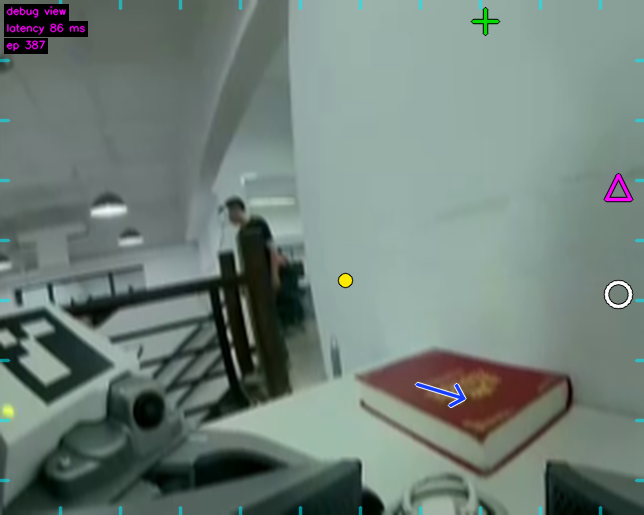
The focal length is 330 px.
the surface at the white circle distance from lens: 0.265 m.
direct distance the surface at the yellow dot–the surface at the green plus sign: 0.652 m.
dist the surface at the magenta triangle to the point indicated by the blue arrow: 0.306 m.
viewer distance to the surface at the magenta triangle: 0.261 m.
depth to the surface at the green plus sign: 0.407 m.
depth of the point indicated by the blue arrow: 0.346 m.
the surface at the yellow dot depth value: 0.886 m.
